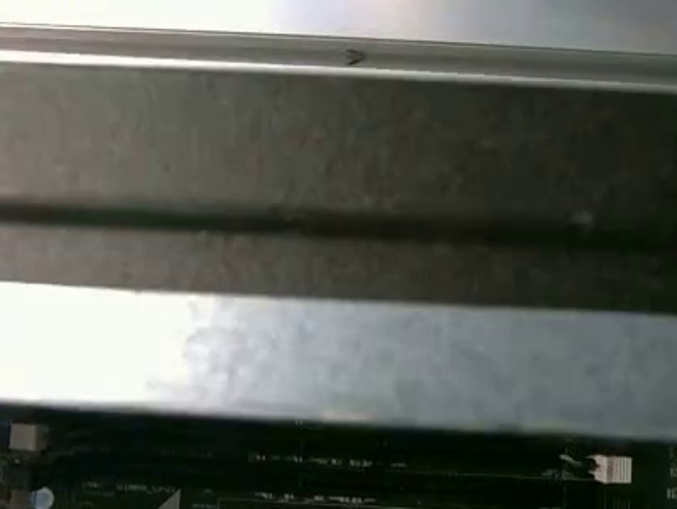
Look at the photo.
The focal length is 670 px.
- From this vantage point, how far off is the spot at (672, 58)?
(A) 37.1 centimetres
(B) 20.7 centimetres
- (B)
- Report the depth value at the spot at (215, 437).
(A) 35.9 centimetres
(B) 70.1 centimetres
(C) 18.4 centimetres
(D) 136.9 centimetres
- (C)
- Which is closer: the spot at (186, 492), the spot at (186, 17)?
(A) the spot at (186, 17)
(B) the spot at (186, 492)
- (B)
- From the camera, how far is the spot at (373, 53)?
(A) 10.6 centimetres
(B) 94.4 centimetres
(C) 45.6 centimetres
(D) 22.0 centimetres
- (D)
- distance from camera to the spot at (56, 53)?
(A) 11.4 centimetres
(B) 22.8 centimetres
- (B)
